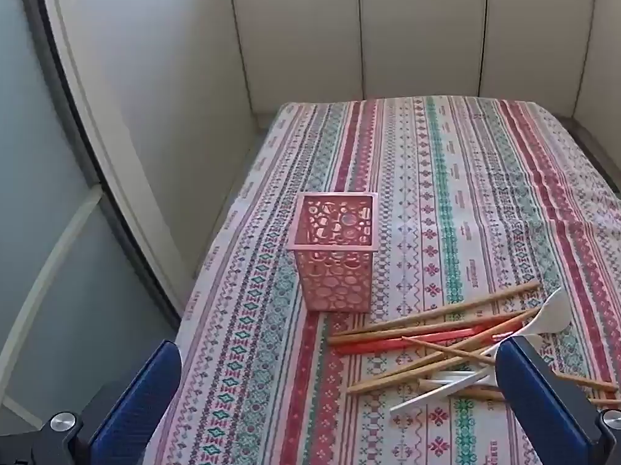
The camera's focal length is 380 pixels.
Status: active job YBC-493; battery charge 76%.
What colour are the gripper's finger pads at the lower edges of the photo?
Dark blue.

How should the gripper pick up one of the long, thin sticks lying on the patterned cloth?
Close the fingers gently across the narrow width of a single stick near its middle, taking care not to disturb the others.

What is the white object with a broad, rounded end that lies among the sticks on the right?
It is a white spoon.

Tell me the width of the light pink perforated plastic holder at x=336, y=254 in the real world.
7.2 cm

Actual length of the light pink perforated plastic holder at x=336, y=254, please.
12.2 cm

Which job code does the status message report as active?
YBC-493.

